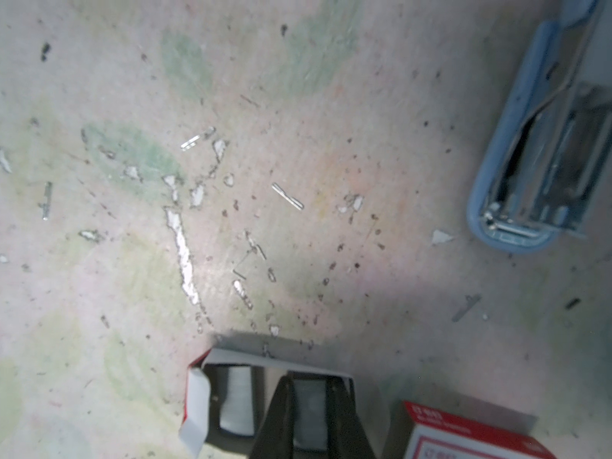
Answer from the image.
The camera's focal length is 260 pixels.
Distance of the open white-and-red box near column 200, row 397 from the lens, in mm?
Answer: Around 91 mm
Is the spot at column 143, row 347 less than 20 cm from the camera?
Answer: Yep
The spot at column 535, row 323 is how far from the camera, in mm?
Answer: Around 88 mm
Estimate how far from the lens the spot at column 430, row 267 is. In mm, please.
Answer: Around 87 mm
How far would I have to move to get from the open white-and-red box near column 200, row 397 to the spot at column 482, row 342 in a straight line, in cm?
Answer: Around 10.2 cm
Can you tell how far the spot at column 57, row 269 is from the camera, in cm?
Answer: Around 9.3 cm
